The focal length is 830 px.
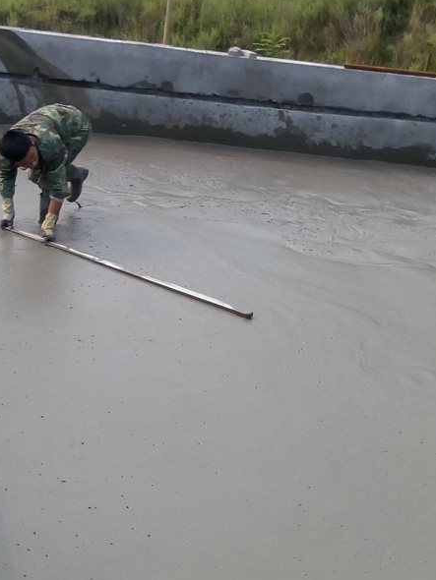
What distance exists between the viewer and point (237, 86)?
7.37 metres

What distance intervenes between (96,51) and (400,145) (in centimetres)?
280

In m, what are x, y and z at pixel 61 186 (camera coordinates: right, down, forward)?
(-0.91, -0.61, 4.91)

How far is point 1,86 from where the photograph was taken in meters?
7.27

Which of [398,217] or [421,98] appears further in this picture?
[421,98]

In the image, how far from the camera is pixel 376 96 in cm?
737

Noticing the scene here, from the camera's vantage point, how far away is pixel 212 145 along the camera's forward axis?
7473 millimetres

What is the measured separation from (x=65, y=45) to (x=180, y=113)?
1139 mm

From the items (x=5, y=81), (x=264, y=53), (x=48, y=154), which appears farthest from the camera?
(x=264, y=53)

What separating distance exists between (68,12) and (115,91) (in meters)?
5.20

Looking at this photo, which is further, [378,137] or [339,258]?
[378,137]

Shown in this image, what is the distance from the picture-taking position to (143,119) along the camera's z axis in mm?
7439

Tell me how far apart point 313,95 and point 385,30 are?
168 inches

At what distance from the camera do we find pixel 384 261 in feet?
17.0

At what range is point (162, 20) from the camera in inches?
446

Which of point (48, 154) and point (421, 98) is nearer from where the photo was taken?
point (48, 154)

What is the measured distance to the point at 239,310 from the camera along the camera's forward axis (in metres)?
4.31

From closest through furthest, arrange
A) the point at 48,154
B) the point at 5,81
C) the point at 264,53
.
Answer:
the point at 48,154, the point at 5,81, the point at 264,53

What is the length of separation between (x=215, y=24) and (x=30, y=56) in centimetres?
431

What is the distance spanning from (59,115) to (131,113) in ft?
7.32

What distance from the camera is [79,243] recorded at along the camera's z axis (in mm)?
5013

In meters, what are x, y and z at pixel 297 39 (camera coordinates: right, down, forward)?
(1.03, -3.23, 10.72)

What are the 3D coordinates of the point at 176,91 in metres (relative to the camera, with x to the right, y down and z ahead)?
(-0.37, -1.76, 7.41)
